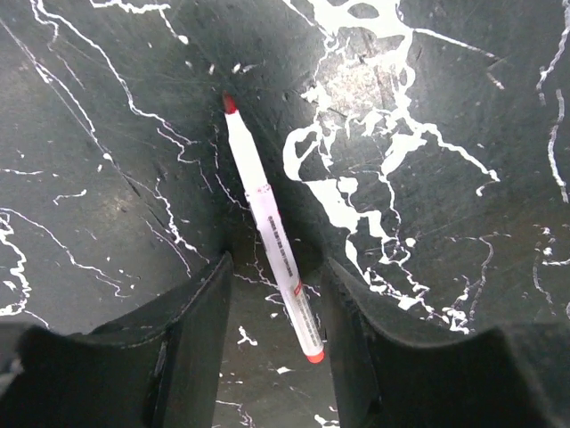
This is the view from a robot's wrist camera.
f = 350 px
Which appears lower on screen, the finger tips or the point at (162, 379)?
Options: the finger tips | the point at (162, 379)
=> the point at (162, 379)
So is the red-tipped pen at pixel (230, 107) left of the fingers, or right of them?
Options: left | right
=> left
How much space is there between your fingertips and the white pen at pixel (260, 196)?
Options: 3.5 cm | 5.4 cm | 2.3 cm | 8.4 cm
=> 3.5 cm
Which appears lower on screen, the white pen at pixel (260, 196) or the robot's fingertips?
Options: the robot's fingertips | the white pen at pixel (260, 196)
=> the robot's fingertips
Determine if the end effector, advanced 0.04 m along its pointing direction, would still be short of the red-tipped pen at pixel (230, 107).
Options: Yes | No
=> No
